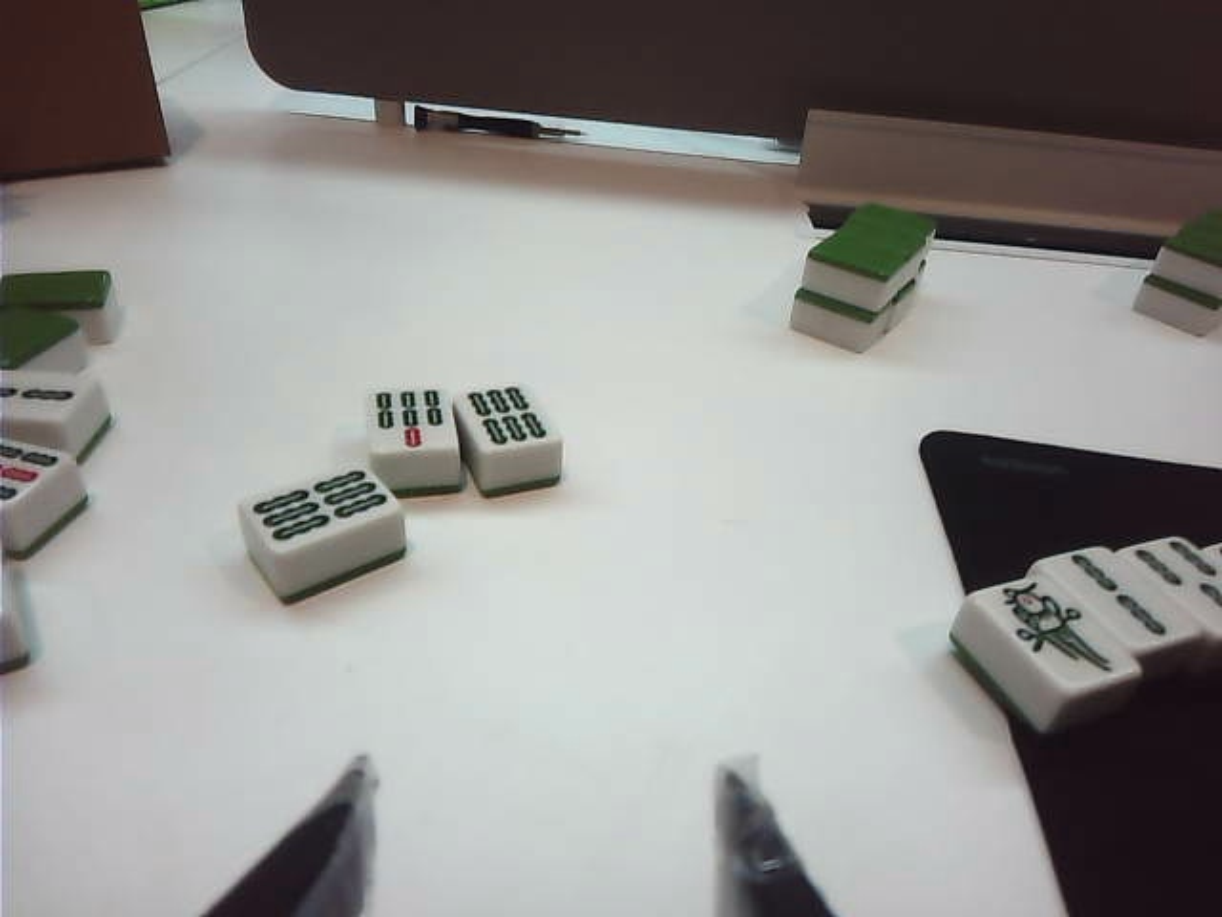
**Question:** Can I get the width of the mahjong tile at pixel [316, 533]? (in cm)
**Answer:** about 4.8 cm

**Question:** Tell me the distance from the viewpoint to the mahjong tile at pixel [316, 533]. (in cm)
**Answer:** about 27.0 cm

